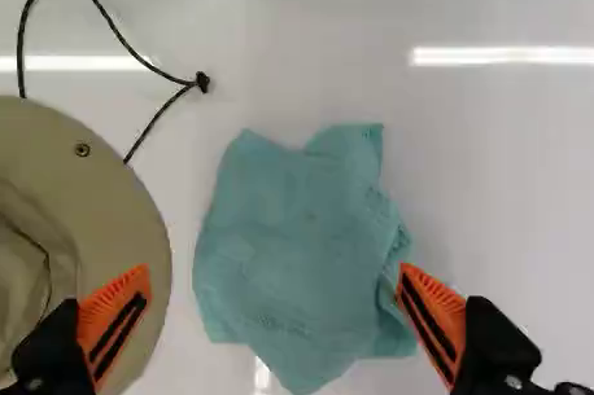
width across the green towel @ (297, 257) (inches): 7.0
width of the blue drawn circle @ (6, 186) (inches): not visible
